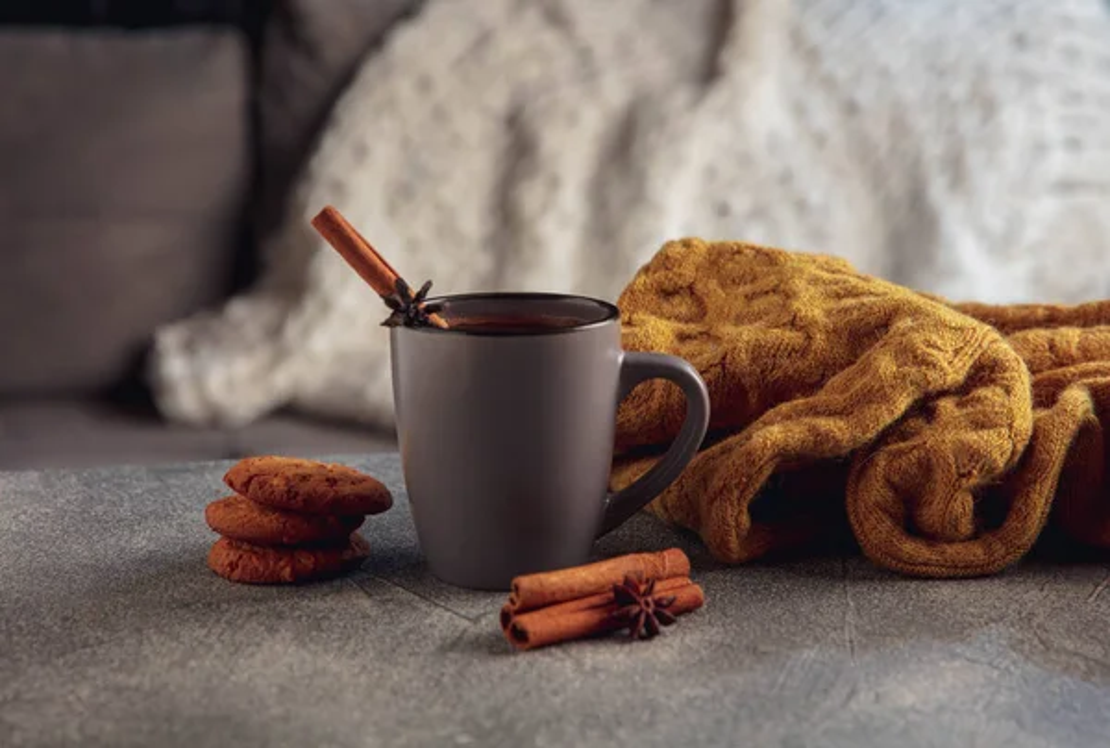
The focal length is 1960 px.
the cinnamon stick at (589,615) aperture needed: 12 mm
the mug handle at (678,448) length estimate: 66 mm
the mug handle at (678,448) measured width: 34 mm
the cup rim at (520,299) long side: 81 mm
